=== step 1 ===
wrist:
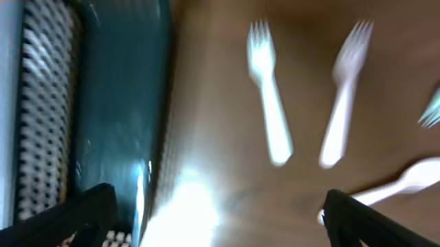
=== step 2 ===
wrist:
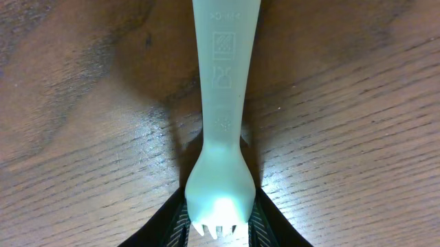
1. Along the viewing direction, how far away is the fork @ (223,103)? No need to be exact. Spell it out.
Seven centimetres
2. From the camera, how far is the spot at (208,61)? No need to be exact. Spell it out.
Six centimetres
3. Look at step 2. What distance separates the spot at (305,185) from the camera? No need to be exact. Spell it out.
Nine centimetres
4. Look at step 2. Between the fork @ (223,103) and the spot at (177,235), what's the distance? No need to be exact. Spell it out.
Five centimetres
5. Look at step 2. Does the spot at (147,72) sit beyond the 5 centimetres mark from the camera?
Yes
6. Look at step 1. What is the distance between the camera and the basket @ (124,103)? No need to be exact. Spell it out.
Twenty-seven centimetres
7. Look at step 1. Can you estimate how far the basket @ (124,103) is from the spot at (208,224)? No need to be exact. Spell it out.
Nineteen centimetres
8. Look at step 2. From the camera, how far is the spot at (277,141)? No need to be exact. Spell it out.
Eight centimetres
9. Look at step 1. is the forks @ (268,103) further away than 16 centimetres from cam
Yes
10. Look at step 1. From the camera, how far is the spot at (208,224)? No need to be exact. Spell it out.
Twenty-nine centimetres
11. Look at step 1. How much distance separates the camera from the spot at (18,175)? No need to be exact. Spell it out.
Twenty-one centimetres
